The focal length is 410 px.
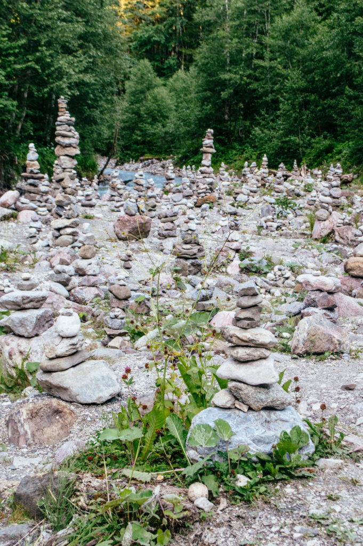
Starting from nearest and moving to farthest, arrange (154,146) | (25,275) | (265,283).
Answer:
(25,275), (265,283), (154,146)

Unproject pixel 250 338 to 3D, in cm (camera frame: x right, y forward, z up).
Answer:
(51, 300, -48)

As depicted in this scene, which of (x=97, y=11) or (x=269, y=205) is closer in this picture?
(x=269, y=205)

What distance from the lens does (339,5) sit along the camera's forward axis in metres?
19.9

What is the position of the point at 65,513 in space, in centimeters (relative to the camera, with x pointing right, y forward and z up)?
(-72, 255, -150)

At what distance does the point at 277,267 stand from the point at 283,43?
19.0m

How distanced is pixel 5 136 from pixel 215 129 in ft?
49.4

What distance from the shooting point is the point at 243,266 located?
28.8ft

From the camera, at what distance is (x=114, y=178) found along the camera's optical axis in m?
16.6

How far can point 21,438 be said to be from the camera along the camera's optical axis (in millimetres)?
3408

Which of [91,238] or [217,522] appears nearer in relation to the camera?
[217,522]

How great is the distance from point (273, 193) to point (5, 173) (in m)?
10.4

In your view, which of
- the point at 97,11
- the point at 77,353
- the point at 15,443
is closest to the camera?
the point at 15,443

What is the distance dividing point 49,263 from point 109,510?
23.8 ft

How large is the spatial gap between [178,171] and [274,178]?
880 centimetres

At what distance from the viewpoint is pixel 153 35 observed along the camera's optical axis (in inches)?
1706

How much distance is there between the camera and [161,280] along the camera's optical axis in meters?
8.06

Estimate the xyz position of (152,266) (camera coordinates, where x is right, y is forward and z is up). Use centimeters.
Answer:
(-64, 905, 15)

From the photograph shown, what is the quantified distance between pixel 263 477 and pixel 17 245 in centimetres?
873

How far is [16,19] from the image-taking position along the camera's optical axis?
17750mm

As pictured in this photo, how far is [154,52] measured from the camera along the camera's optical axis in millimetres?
46375

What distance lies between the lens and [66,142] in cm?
1314

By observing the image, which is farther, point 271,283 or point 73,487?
point 271,283
